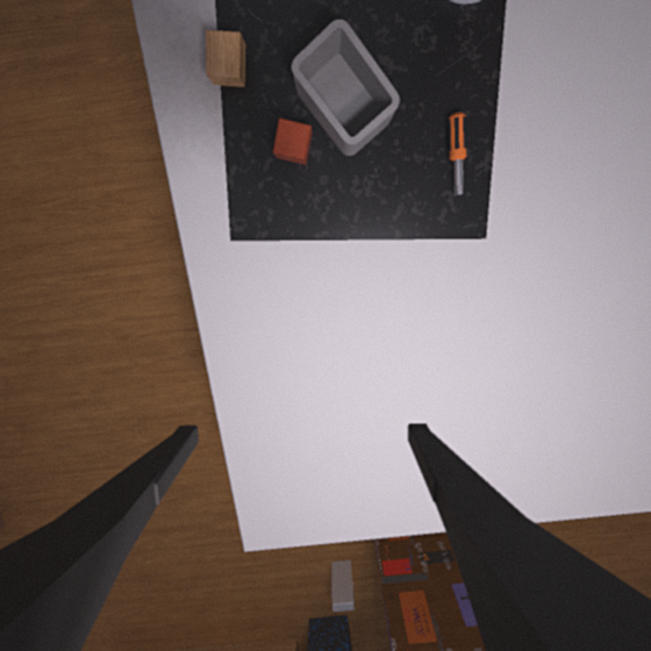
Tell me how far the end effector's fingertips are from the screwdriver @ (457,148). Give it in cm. 38.4 centimetres
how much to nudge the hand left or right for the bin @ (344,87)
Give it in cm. 2.9 centimetres right
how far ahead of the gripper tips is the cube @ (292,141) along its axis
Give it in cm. 29.3 centimetres
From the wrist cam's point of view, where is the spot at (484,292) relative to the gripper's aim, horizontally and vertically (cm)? 20.2 centimetres right, then 1.5 centimetres up
